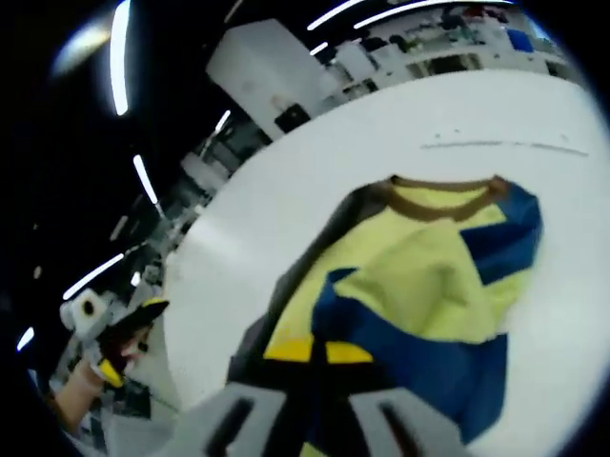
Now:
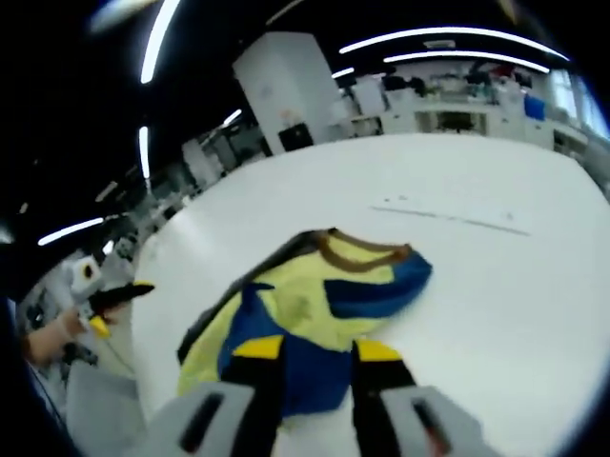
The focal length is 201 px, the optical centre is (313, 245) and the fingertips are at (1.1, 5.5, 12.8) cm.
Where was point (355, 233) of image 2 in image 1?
[422, 178]
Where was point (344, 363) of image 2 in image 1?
[499, 353]
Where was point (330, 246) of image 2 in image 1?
[402, 196]
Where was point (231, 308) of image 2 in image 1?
[300, 317]
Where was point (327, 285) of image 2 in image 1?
[464, 237]
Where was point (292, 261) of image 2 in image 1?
[355, 230]
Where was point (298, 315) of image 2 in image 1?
[438, 301]
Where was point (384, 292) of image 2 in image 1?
[513, 235]
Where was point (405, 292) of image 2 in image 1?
[528, 233]
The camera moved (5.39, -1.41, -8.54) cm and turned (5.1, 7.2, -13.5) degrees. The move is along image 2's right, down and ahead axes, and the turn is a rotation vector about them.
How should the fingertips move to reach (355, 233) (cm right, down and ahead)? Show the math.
Match in image 1: (422, 178)
Lens distortion: too large to triangulate
Estimated depth ~ 31.7 cm
Right of the camera = (x - centre x) * depth / focal length = (355 - 313) * 31.7 / 201 = 6.6 cm
Down from the camera = (y - centre y) * depth / focal length = (233 - 245) * 31.7 / 201 = -1.9 cm
Offset = (right, down, depth) - fingertips = (6.6, -1.9, 31.7) - (1.1, 5.5, 12.8) = (5.5, -7.4, 18.9) cm
If I closed now, would that point be between the fingertips? no
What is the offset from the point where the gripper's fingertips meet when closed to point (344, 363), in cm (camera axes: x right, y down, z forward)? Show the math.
Match in image 1: (499, 353)
Lens distortion: too large to triangulate
Estimated depth ~ 15.3 cm
Right of the camera ~ 2.7 cm
Down from the camera ~ 10.3 cm
Offset = (right, down, depth) - fingertips = (2.7, 10.3, 15.3) - (1.1, 5.5, 12.8) = (1.6, 4.8, 2.5) cm
If I closed now, would that point be between the fingertips? no
